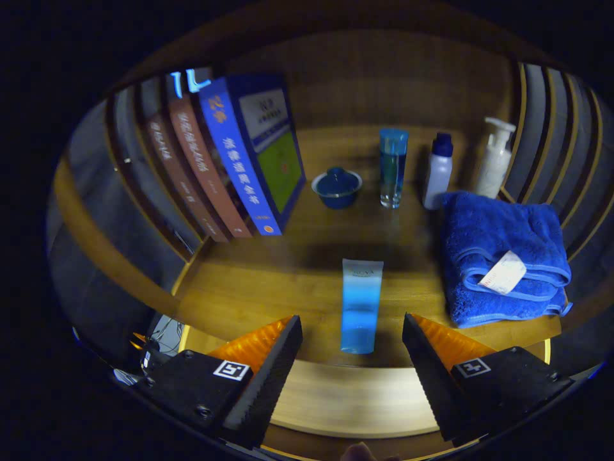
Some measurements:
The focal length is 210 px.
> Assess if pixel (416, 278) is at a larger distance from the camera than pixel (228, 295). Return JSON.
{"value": false}
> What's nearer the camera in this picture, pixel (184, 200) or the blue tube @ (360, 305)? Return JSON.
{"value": "blue tube @ (360, 305)"}
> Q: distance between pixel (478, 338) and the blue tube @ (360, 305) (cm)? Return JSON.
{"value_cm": 14.4}
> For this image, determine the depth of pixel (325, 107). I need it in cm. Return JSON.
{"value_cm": 28.8}
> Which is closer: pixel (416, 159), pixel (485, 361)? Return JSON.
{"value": "pixel (485, 361)"}
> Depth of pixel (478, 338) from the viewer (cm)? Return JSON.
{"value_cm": 13.7}
